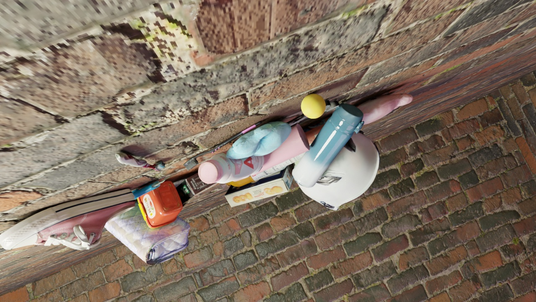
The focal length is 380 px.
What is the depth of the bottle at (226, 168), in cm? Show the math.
Opposite edges: (198, 167), (262, 167)
True size across the view ≈ 12.4 cm
Size in pixels = 262 - 198 = 64 px
Depth = focal length * true size / size in pixels = 380 * 12.4 / 64 = 73.6 cm
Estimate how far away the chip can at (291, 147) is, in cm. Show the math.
Opposite edges: (262, 174), (321, 124)
True size across the view ≈ 18.9 cm
Size in pixels = sqrt((321 - 262)^2 + (174 - 124)^2) = 77 px
Depth = focal length * true size / size in pixels = 380 * 18.9 / 77 = 93.3 cm
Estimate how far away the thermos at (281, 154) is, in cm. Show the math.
Opposite edges: (301, 128), (256, 173)
True size across the view ≈ 14.5 cm
Size in pixels = sqrt((301 - 256)^2 + (173 - 128)^2) = 64 px
Depth = focal length * true size / size in pixels = 380 * 14.5 / 64 = 86.1 cm
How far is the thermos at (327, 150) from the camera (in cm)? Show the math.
Opposite edges: (356, 107), (300, 185)
True size across the view ≈ 21.4 cm
Size in pixels = sqrt((356 - 300)^2 + (185 - 107)^2) = 96 px
Depth = focal length * true size / size in pixels = 380 * 21.4 / 96 = 84.7 cm
